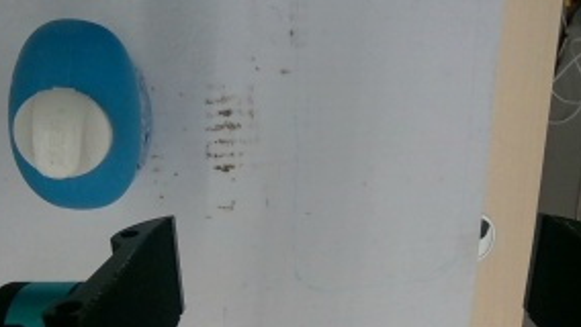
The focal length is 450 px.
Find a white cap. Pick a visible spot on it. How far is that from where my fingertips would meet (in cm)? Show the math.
Where the fingertips would meet: at (341, 237), depth ≈ 11.2 cm
White cap: at (62, 125), depth ≈ 15.9 cm
Ahead = object depth - fingertip depth = 15.9 - 11.2 = 4.7 cm
Right of the fingertips ≈ -9.6 cm
Down from the fingertips ≈ -3.8 cm
Straight-line distance = √(ahead² + right² + down²) = √(4.7² + (-9.6)² + (-3.8)²) = 11.3 cm
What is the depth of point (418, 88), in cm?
41.5
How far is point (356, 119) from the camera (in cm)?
40.2
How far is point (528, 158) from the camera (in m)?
0.496
